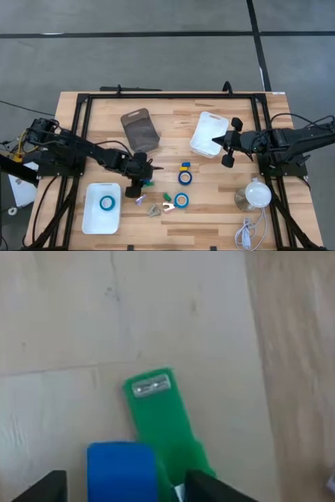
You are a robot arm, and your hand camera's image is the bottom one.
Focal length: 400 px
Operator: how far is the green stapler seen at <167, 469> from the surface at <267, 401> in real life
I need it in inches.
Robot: ~1.6 inches.
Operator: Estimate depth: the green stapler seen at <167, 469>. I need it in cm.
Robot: ~12.1 centimeters.
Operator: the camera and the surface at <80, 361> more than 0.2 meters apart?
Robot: No.
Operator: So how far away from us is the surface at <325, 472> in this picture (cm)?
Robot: ~13.6 centimeters.
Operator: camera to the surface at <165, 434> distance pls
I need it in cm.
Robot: ~12.3 centimeters.
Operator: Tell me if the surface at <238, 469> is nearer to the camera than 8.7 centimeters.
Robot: No.
